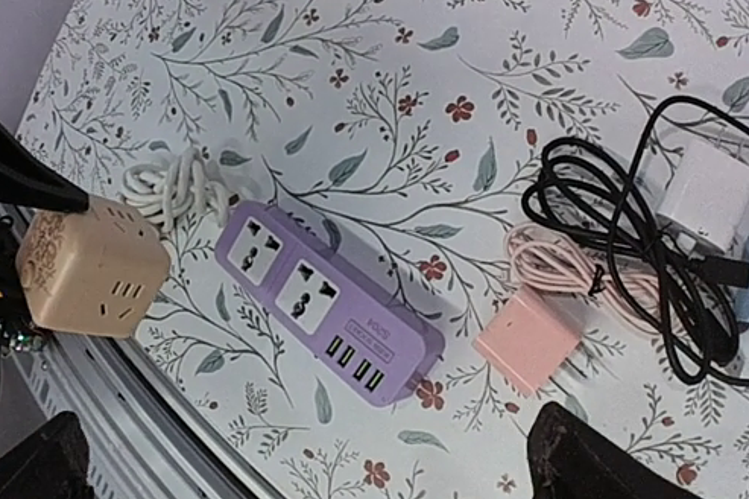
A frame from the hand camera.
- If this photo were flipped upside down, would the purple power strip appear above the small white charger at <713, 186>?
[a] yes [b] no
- [a] yes
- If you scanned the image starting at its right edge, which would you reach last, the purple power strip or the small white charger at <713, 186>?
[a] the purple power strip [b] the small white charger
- [a] the purple power strip
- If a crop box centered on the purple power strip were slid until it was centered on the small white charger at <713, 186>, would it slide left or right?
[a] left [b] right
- [b] right
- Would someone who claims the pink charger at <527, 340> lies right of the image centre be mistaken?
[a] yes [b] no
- [b] no
